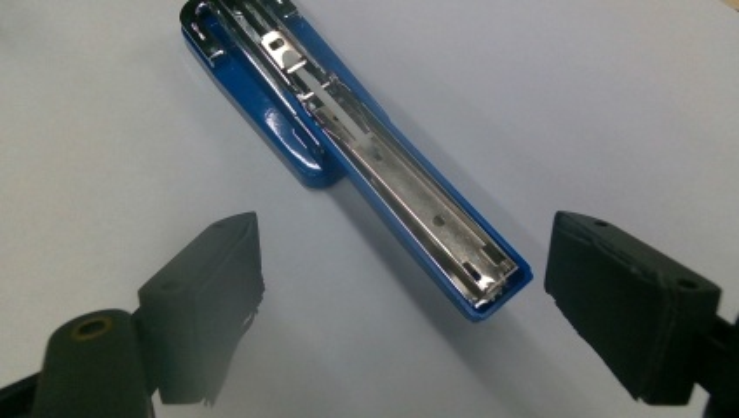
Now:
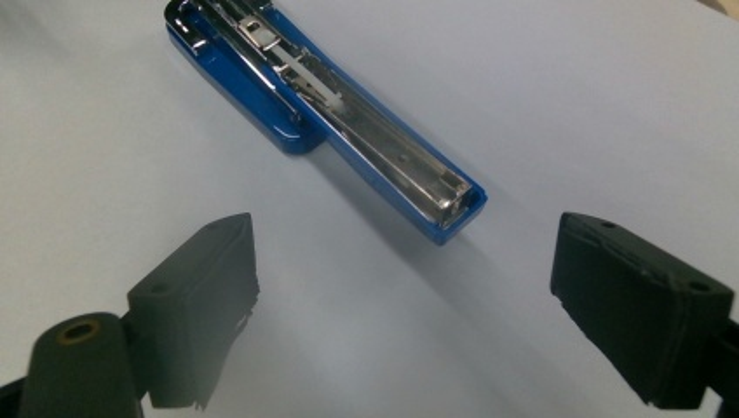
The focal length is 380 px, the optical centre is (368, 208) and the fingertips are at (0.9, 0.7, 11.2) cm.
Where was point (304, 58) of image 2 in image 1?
[331, 85]
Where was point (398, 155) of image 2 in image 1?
[433, 217]
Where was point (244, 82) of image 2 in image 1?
[263, 101]
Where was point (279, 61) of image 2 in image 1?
[304, 87]
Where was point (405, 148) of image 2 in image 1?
[442, 209]
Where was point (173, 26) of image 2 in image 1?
[189, 32]
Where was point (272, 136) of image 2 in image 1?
[290, 165]
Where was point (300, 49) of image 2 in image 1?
[328, 75]
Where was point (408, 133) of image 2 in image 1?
[448, 191]
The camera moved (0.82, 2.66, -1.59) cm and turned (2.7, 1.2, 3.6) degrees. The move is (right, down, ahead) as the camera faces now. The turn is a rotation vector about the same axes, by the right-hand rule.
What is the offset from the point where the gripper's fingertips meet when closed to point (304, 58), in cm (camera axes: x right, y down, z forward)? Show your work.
Same point in image 1: (331, 85)
Lens distortion: small
Without the rotation = (331, 85) rotated by (-2.7, -1.2, -3.6) degrees = (317, 107)
Shift in y = 107 - 58 = 49 px
Pixels from centre = 107 - 208 = -101 px
Depth = (focal length × move down - pixels from centre × move ahead) / shift = (380 × 2.66 - (-101) × (-1.59)) / 49 = (1010.8 - 160.59) / 49 = 850.21 / 49 = 17.4 cm
Right of the camera = (x - centre x) × depth / focal length = (304 - 368) × 17.4 / 380 = -2.9 cm
Down from the camera = (y - centre y) × depth / focal length = (58 - 208) × 17.4 / 380 = -6.9 cm
Offset = (right, down, depth) - fingertips = (-2.9, -6.9, 17.4) - (0.9, 0.7, 11.2) = (-3.8, -7.6, 6.2) cm
Between the fingers? no
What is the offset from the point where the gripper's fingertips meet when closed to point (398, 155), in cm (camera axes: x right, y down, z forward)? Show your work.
Same point in image 1: (433, 217)
Lens distortion: small
Without the rotation = (433, 217) rotated by (-2.7, -1.2, -3.6) degrees = (426, 231)
Shift in y = 231 - 155 = 76 px
Pixels from centre = 231 - 208 = 23 px
Depth = (focal length × move down - pixels from centre × move ahead) / shift = (380 × 2.66 - 23 × (-1.59)) / 76 = (1010.8 - (-36.57)) / 76 = 1047.37 / 76 = 13.8 cm
Right of the camera = (x - centre x) × depth / focal length = (398 - 368) × 13.8 / 380 = 1.1 cm
Down from the camera = (y - centre y) × depth / focal length = (155 - 208) × 13.8 / 380 = -1.9 cm
Offset = (right, down, depth) - fingertips = (1.1, -1.9, 13.8) - (0.9, 0.7, 11.2) = (0.2, -2.6, 2.6) cm
Between the fingers? no
